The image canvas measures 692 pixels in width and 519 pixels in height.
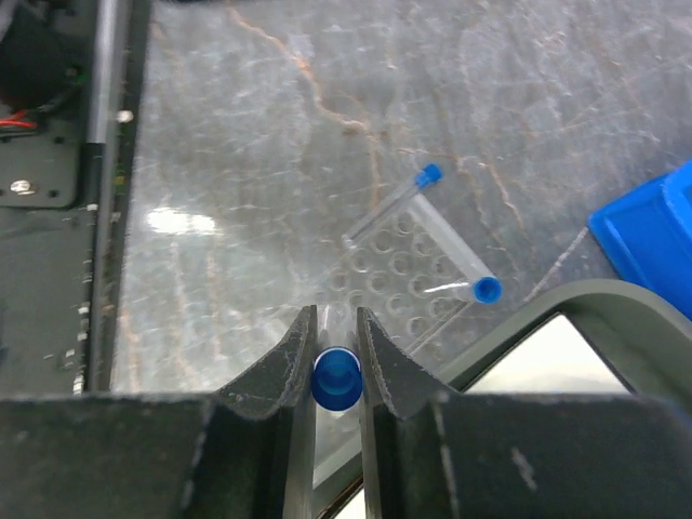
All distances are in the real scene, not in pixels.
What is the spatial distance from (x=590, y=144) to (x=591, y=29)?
3.56 inches

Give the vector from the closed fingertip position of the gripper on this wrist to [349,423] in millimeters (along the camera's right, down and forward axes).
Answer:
(6, 91, 141)

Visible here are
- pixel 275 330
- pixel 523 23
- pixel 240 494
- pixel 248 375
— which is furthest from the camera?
pixel 523 23

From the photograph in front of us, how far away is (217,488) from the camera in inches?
1.43

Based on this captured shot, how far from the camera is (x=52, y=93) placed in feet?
0.99

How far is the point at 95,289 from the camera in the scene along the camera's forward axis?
12.11 inches

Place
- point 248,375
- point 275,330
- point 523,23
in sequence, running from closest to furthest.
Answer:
point 248,375, point 275,330, point 523,23

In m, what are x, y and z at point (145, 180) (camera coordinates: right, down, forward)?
(-0.148, -0.060, 0.313)

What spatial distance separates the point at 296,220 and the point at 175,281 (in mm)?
98

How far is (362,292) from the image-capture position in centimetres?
29.9

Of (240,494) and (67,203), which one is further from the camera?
(67,203)

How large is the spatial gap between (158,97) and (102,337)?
0.18 meters

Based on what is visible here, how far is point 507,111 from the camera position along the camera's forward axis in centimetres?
31.2

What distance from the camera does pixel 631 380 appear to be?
28.3cm

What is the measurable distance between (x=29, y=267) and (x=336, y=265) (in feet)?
0.73

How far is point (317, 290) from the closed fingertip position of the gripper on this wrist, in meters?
0.15

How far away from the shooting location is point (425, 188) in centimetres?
30.5

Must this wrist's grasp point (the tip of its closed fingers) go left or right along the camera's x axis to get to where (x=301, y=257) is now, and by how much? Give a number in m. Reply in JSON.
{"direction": "left", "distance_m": 0.029}

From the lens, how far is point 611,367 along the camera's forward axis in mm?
257

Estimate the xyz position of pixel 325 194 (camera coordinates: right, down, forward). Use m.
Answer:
(-0.013, -0.048, 0.309)

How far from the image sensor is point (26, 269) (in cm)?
30.5

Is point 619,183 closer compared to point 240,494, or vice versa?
point 240,494

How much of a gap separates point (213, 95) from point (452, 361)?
0.838ft

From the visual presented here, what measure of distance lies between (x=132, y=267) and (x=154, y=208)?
4.6 centimetres

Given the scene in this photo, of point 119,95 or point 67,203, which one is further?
point 119,95

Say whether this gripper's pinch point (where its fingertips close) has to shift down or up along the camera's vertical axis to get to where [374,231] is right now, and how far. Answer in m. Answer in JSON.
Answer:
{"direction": "up", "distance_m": 0.041}

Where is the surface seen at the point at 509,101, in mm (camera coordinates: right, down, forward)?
(123, -119, 313)
